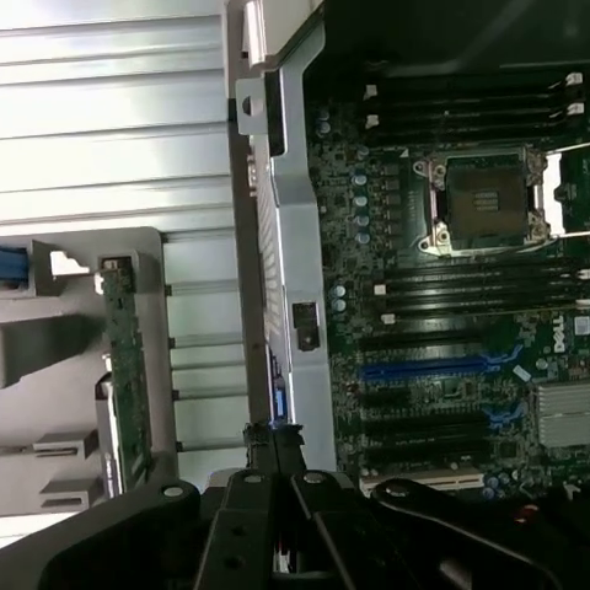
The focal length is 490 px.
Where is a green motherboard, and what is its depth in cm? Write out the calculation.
Location: (478, 199)
Edge pixels: (473, 79), (487, 498)
Size in pixels = √((487 - 473)² + (498 - 79)²) = 419 px
Actual size ≈ 30.1 cm
Distance from the camera = focal length × actual size / size in pixels = 490 × 30.1 / 419 = 35.2 cm
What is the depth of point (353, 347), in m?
0.35
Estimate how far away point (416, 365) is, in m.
0.35
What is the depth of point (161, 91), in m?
0.36
